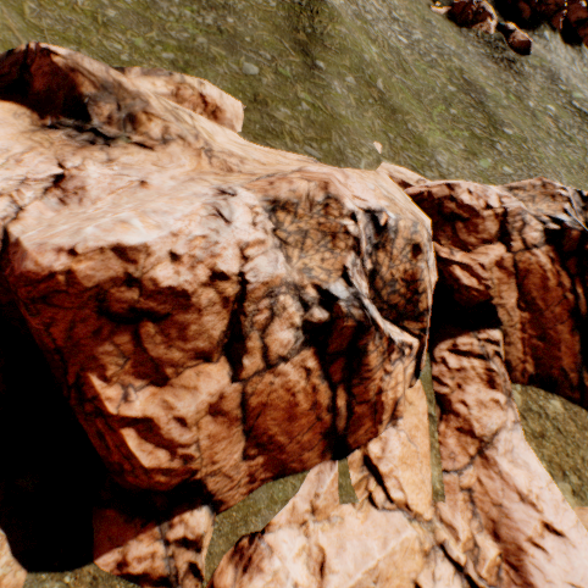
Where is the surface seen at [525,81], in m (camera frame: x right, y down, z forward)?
(28.93, -26.79, 47.22)

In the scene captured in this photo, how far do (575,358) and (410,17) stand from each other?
44.4 metres

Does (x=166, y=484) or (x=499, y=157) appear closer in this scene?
(x=166, y=484)

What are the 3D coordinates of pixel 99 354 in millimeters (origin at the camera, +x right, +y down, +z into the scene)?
(-4942, 1488, 9960)

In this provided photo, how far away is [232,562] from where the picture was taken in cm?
1189

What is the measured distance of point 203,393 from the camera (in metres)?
10.6

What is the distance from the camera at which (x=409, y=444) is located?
16.0m

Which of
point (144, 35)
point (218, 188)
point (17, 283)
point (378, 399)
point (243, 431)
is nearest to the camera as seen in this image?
point (17, 283)

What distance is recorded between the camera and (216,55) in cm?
2482

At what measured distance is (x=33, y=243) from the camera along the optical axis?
30.5ft

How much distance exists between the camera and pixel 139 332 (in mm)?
10125

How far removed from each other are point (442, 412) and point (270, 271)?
36.9ft

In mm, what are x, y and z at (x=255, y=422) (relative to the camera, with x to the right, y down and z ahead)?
(-1147, 3691, 11788)

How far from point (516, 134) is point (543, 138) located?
18.8ft

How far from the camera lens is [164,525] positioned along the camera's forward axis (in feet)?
37.4

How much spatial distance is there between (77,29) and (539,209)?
1089 inches

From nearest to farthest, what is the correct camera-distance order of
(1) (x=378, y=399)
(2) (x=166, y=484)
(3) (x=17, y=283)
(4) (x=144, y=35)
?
(3) (x=17, y=283) → (2) (x=166, y=484) → (1) (x=378, y=399) → (4) (x=144, y=35)

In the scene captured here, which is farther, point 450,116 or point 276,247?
point 450,116

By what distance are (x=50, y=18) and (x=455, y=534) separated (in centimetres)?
3026

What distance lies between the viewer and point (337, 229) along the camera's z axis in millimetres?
12869

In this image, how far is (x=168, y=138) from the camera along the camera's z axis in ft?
52.5

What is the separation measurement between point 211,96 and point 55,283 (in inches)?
615
